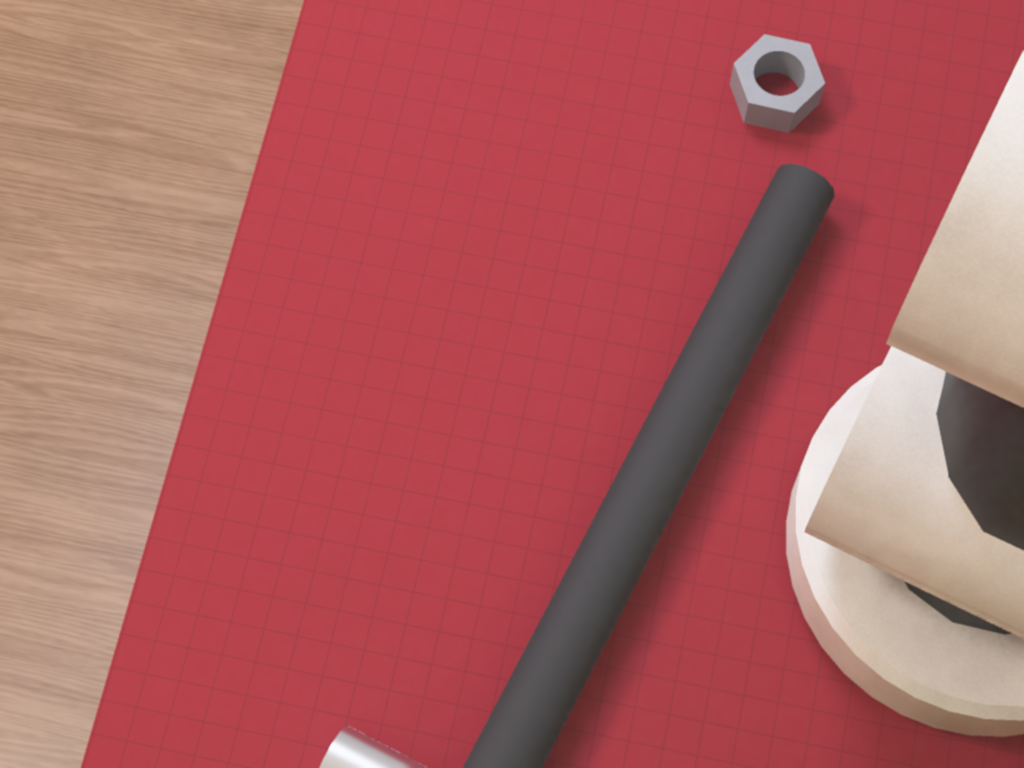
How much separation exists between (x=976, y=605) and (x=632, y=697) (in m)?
0.143

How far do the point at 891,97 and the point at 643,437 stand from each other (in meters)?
0.188

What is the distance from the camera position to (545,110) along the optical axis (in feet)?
2.747

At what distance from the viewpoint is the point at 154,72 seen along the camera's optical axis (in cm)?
164.9

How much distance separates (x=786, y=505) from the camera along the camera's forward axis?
0.776 meters

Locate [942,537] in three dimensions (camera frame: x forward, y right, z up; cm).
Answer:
(64.4, 13.4, -4.8)

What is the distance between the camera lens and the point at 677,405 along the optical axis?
76.4 cm

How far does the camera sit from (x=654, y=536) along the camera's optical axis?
2.465ft

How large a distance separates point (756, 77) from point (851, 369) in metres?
0.131

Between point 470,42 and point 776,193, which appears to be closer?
point 776,193

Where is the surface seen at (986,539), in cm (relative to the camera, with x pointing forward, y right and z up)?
(63.9, 14.6, -4.8)

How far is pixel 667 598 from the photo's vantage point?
30.03 inches

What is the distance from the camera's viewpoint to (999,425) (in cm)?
57.3

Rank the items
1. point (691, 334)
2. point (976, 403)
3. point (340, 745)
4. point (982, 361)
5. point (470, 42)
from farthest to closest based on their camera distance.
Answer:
point (470, 42)
point (691, 334)
point (340, 745)
point (976, 403)
point (982, 361)

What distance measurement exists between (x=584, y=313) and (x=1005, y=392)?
312 mm

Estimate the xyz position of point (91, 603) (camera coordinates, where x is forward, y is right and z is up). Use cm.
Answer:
(149.0, -30.2, -15.8)

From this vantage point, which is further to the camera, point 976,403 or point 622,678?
point 622,678

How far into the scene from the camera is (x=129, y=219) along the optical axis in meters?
1.602

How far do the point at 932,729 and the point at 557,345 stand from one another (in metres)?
0.201

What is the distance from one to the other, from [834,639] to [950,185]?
0.202 metres

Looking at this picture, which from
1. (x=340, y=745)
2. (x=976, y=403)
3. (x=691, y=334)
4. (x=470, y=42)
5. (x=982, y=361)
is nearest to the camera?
(x=982, y=361)

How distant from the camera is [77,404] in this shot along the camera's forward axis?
154.6 centimetres

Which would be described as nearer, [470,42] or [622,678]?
[622,678]
